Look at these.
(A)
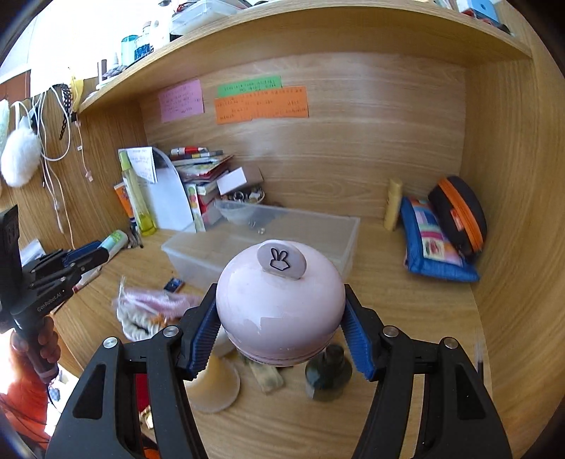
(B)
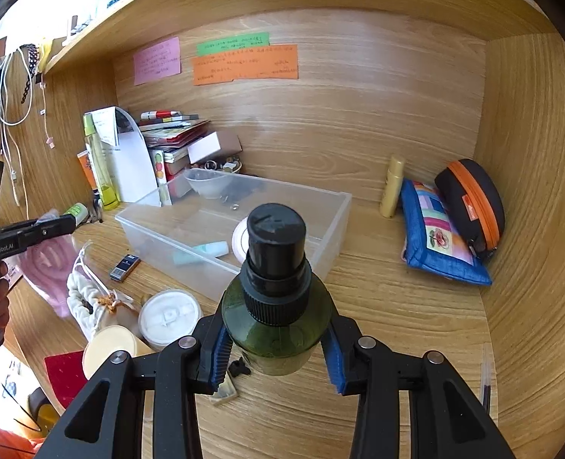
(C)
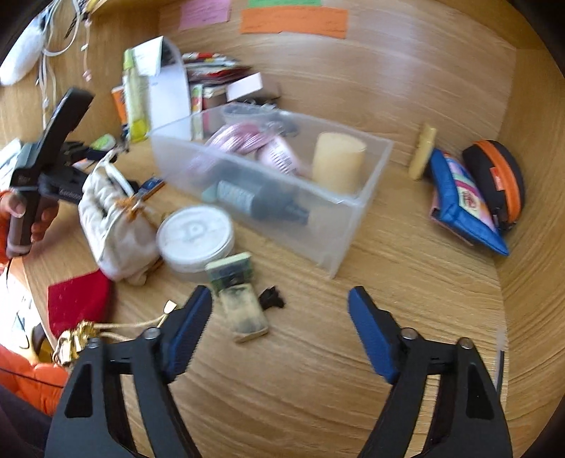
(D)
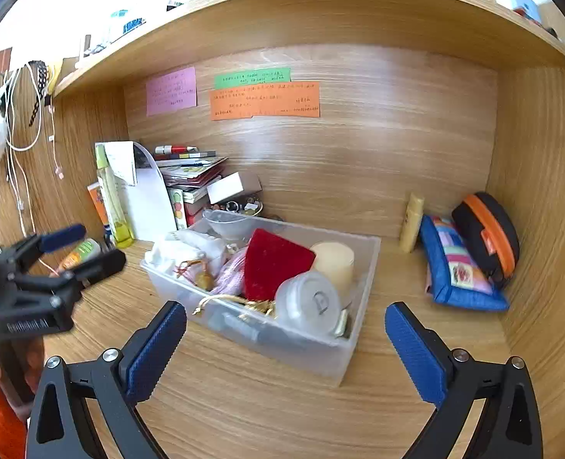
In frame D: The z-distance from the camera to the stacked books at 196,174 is 36.1 centimeters.
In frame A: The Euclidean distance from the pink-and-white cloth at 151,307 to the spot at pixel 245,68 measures 44.4 centimeters.
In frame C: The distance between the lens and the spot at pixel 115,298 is 14.3 centimeters.
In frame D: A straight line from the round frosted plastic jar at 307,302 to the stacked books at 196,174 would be 27.2 centimeters long.
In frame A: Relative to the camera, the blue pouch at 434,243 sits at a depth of 25.8 centimeters.
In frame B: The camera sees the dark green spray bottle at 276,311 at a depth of 6.8 centimeters.
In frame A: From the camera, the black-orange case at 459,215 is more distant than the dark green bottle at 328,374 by 9.0 centimeters.
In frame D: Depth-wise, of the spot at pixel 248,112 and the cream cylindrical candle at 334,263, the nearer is the cream cylindrical candle at 334,263.
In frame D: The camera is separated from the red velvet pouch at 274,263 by 23.2 centimeters.
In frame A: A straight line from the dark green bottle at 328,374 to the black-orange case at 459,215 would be 27.3 centimeters long.
